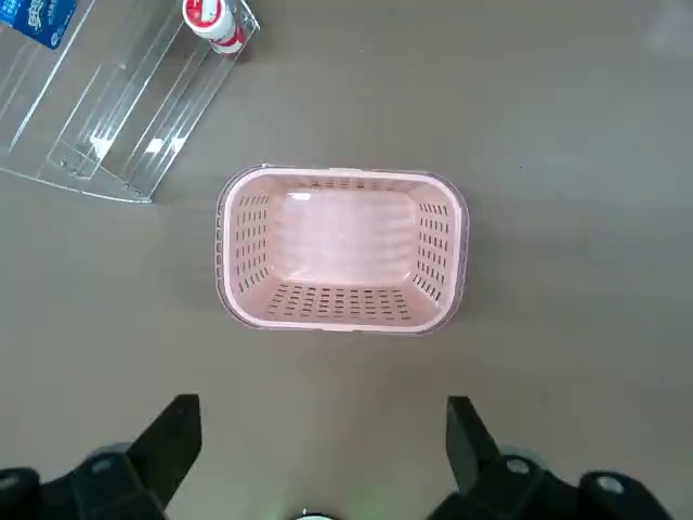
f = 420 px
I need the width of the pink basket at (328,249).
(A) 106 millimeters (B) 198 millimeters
B
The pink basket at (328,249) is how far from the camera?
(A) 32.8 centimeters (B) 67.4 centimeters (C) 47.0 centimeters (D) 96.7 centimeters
B
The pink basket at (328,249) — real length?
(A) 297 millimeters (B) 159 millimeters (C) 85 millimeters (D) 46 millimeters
A
